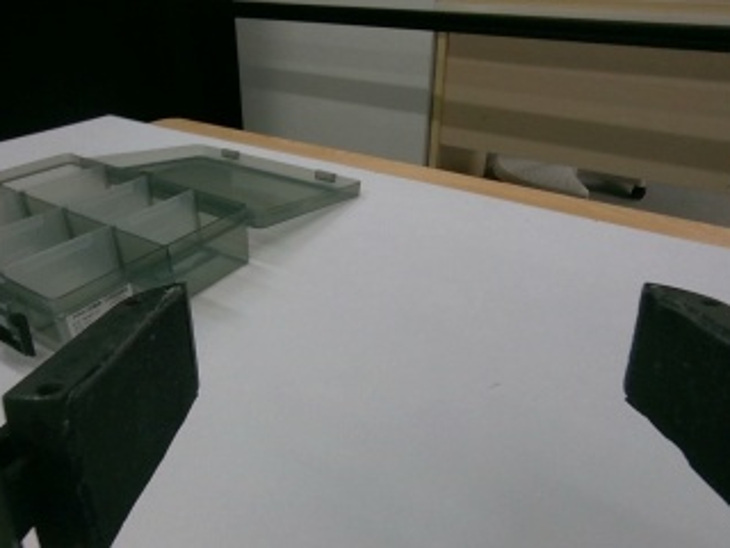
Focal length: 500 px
The spot at <322, 259> and the spot at <302, 192> differ in depth, and the closer of them is the spot at <322, 259>.
The spot at <69, 256> and the spot at <110, 517> sit about 24.3 centimeters from each other.
From the look of it, the spot at <110, 517> is 6.5 centimeters from the camera.
The camera is separated from the spot at <108, 297> by 23.9 centimeters.
Comparing the spot at <69, 256> and the spot at <336, 183>, the smaller distance from the camera belongs to the spot at <69, 256>.
Measured from the camera, the spot at <386, 297> is 29.7 centimeters away.
The direct distance between the spot at <336, 183> and the spot at <386, 297> works out to 17.2 centimeters.
